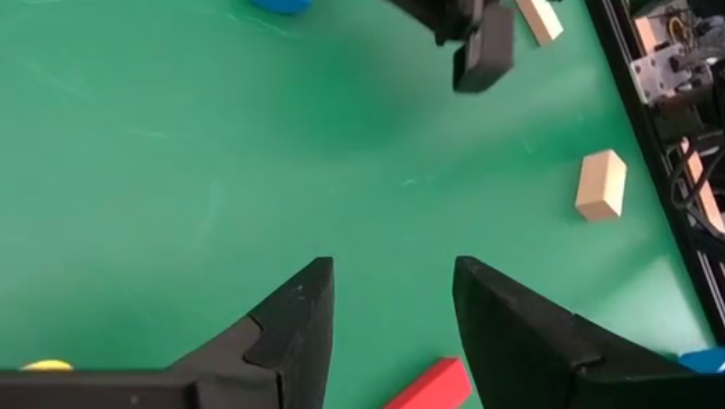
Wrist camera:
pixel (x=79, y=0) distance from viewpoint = 207 millimeters
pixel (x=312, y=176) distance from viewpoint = 264 millimeters
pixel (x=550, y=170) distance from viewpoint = 412 millimeters
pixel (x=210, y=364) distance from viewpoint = 60 millimeters
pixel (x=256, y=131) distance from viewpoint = 249 millimeters
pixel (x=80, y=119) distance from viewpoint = 198 millimeters
